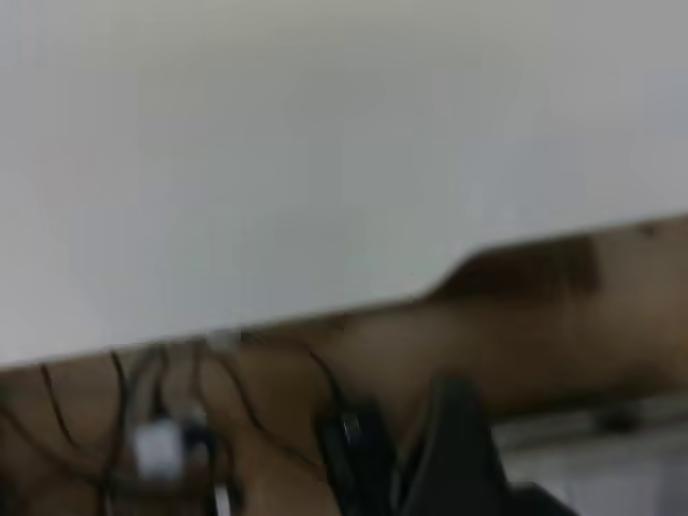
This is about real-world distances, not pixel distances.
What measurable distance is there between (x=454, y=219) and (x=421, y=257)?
33mm

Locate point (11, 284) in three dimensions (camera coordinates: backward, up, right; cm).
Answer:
(-43.2, -1.2, -22.1)

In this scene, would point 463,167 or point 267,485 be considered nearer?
point 463,167

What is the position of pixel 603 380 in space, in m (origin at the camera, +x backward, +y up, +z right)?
(-1.223, -0.211, 0.465)

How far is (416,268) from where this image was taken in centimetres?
43.9

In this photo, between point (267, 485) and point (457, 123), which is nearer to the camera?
point (457, 123)

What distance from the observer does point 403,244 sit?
0.44 m

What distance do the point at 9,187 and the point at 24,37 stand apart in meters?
0.10

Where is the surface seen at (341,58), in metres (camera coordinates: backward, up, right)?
(-0.446, 0.140, -0.007)

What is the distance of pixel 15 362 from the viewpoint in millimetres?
431

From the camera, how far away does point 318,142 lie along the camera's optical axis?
0.44 metres

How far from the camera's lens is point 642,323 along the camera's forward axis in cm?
124.0

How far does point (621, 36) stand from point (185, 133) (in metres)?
0.30

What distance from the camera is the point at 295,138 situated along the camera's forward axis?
442mm

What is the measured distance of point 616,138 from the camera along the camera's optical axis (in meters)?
0.45

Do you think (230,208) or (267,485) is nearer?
(230,208)

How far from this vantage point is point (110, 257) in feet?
1.43

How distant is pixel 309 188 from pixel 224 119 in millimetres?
73

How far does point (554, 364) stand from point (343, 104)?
916 mm

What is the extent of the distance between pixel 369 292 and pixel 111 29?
246 millimetres

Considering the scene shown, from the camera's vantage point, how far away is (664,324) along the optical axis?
124.0 centimetres
